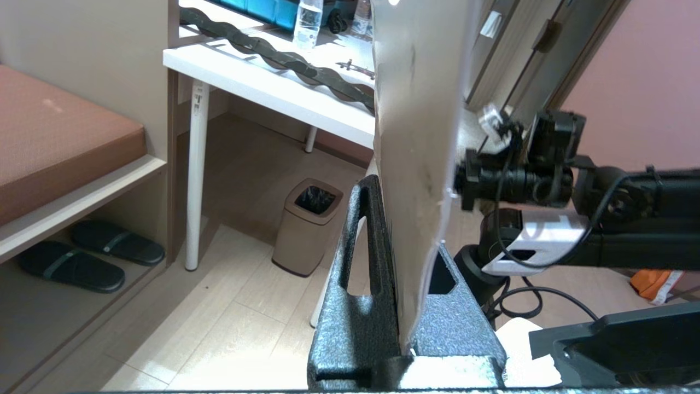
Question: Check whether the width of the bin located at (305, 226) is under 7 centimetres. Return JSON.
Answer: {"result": false}

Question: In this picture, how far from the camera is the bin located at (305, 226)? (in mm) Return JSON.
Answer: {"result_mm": 1178}

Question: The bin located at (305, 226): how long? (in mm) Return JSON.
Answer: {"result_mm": 354}

